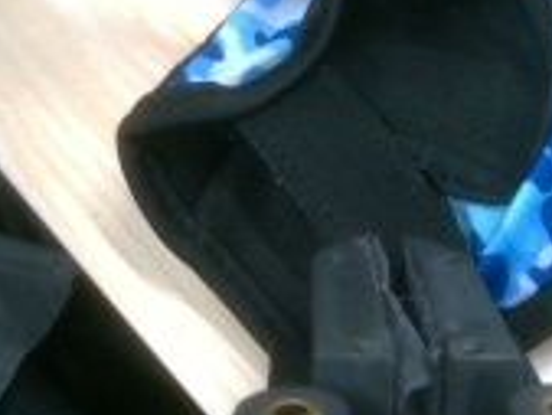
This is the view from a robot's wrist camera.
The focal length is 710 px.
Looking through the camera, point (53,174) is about 0.15 m away.
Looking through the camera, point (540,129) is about 0.11 m away.
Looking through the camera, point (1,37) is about 0.17 m away.
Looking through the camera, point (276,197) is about 0.12 m away.
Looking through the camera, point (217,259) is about 0.13 m away.
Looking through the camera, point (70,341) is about 0.23 m away.
